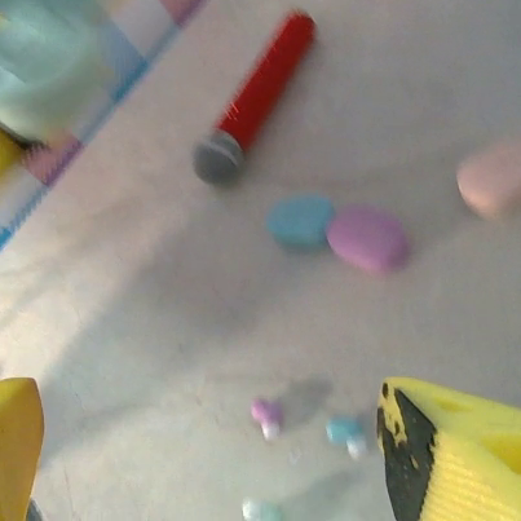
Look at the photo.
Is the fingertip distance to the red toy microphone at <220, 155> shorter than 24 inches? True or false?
true
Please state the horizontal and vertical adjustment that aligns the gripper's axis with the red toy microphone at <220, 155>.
0.6 inches right / 3.7 inches down
